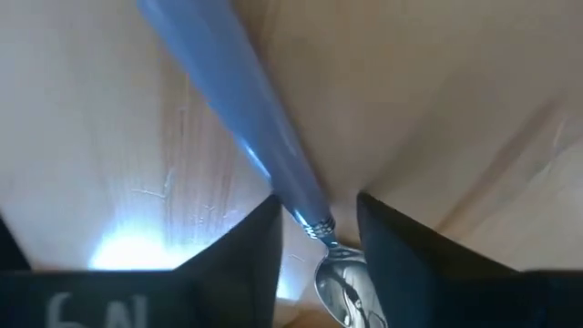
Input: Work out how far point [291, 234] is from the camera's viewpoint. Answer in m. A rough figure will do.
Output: 0.11 m
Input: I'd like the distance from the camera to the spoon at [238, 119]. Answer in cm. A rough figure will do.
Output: 7 cm
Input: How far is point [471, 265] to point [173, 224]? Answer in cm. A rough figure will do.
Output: 10 cm
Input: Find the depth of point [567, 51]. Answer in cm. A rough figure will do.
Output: 7 cm
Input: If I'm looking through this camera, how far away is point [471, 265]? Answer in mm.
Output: 58 mm
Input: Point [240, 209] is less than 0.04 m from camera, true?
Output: no
